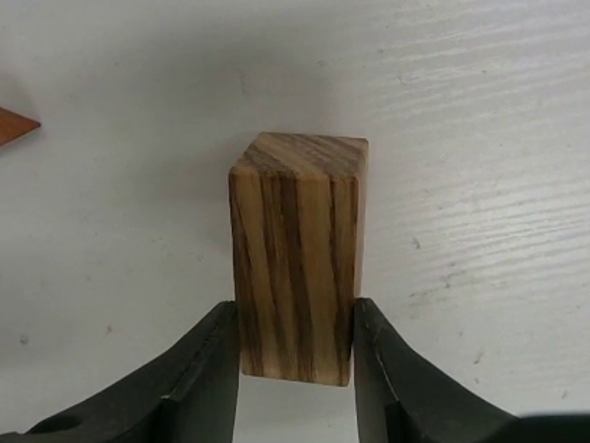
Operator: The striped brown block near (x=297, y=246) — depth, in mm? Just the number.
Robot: 137
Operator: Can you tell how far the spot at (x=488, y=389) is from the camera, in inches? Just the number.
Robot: 8.1
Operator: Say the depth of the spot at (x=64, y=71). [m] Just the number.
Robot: 0.170
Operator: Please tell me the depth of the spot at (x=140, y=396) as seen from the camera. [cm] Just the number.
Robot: 8.4
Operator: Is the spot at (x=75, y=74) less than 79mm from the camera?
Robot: No.
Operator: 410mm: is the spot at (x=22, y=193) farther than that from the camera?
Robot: No.
